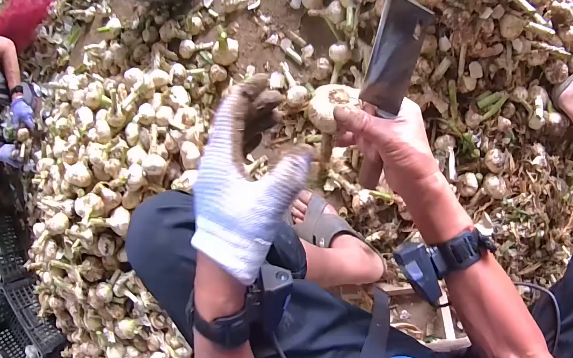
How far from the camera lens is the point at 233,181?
9.37 inches

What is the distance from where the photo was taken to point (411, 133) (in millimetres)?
327

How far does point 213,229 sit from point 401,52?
0.774 feet

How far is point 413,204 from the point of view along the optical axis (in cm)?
34.0

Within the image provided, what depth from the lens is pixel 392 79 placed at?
0.32 m

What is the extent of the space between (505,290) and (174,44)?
2.957 ft

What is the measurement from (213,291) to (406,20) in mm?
292

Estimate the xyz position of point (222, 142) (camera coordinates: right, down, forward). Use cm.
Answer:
(-4.9, -2.7, 24.6)

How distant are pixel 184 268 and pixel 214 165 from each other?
114 mm

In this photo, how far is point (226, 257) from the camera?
0.763ft

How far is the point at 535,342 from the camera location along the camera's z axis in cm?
24.7

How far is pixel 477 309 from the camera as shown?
0.961ft

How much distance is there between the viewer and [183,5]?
80.0 cm

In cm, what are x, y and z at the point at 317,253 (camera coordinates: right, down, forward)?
(4.7, 11.7, 50.8)

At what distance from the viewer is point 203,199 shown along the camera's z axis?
9.76 inches

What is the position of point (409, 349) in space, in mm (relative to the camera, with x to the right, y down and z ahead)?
(155, 238, 385)
